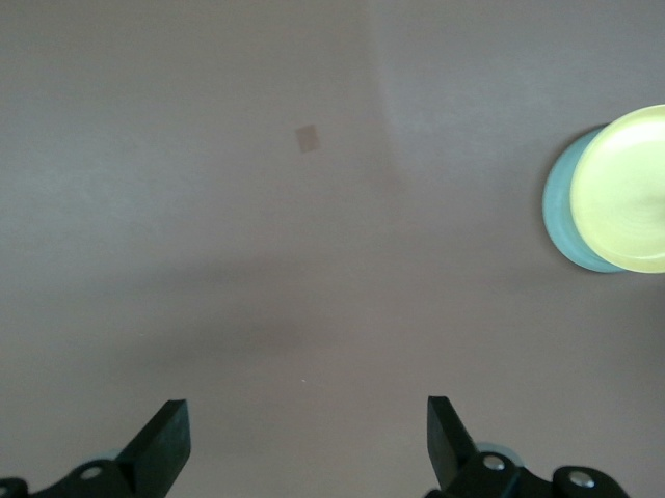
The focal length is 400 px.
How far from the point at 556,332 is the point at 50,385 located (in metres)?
0.692

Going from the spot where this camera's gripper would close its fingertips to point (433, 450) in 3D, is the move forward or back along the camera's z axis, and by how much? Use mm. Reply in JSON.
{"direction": "back", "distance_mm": 27}

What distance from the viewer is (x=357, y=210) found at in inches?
19.79

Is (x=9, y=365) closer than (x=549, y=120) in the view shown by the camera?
No

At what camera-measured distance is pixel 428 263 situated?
0.511 m

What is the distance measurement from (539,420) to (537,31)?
49.2 centimetres

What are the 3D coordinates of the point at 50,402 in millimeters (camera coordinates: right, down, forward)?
(-402, 210, 562)

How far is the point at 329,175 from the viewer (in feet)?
1.630

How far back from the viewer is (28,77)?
49.0cm

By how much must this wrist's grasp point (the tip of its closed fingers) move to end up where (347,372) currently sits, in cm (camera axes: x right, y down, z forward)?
(2.6, 9.8, 37.5)

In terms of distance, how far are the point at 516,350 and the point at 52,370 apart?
633mm

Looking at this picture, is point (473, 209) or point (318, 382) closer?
point (473, 209)

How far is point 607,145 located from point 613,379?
0.994 feet

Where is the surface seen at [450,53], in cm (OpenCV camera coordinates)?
(13.4, -23.5, 46.9)

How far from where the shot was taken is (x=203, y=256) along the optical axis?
1.703 feet

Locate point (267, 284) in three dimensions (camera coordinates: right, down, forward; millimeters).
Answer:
(-88, 41, 522)

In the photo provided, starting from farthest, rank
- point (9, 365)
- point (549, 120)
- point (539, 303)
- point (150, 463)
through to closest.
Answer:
point (9, 365) > point (539, 303) > point (549, 120) > point (150, 463)

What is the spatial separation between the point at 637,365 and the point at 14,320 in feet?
2.743

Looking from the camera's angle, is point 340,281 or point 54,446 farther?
point 54,446

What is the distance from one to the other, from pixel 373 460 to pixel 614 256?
0.408m

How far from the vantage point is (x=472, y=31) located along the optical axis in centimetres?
46.4

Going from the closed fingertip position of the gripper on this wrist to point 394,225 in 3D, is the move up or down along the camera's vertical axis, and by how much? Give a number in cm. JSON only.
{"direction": "up", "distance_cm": 9.7}

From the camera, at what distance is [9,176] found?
1.677ft

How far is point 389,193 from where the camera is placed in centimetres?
49.8

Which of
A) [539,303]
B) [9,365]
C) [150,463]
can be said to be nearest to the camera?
[150,463]

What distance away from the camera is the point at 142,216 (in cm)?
51.4

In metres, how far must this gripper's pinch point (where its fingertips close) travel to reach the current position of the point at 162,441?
0.058
